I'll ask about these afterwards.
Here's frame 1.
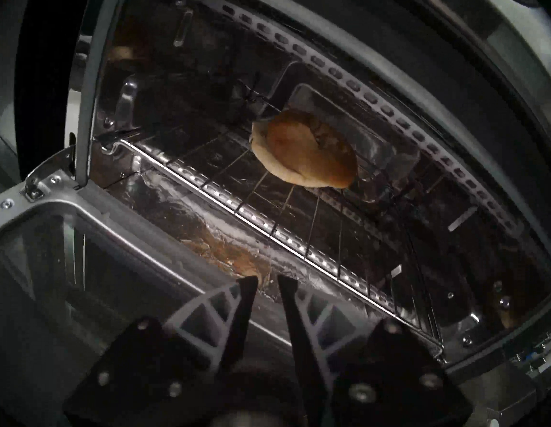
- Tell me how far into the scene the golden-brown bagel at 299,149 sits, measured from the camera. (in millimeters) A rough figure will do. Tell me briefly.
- It's 190 mm away.
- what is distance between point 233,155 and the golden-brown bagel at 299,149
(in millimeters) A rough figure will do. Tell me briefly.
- It's about 158 mm.
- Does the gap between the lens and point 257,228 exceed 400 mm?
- no
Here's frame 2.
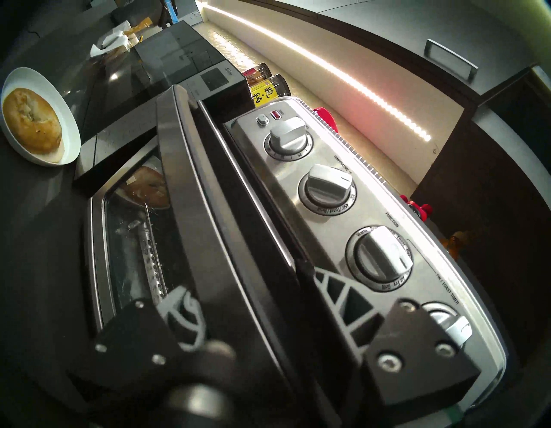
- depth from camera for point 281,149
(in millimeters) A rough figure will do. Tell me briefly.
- About 208 mm from the camera.
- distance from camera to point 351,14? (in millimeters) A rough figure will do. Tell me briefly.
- It's roughly 431 mm from the lens.
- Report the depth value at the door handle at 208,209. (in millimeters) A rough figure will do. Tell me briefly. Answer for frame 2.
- Approximately 100 mm.
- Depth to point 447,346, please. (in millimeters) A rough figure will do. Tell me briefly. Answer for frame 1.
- The depth is 170 mm.
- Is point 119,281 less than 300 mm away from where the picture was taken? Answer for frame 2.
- yes
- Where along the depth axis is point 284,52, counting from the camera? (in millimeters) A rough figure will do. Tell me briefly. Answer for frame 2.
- It's 843 mm away.
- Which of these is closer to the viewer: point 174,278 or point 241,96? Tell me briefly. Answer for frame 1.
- I'd say point 174,278.
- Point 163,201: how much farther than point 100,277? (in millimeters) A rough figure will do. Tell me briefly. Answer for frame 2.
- 51 mm.
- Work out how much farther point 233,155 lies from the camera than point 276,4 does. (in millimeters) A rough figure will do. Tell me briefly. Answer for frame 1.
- Approximately 240 mm.
